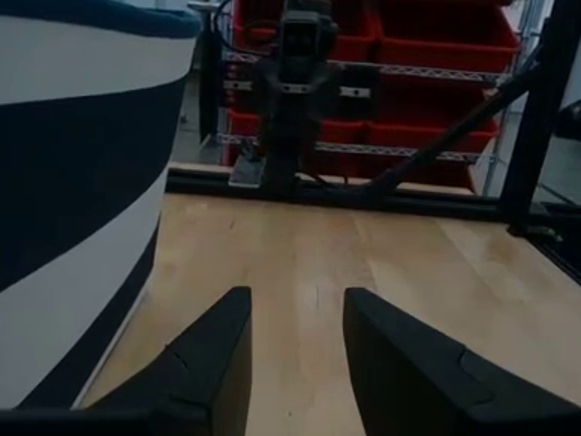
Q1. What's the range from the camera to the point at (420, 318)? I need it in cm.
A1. approximately 47.8 cm

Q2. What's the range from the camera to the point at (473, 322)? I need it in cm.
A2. approximately 48.1 cm

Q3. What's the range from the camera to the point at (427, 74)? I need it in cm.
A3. approximately 109.0 cm

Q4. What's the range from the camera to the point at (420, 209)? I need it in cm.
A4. approximately 76.9 cm

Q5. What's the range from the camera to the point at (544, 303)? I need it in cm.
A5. approximately 53.5 cm

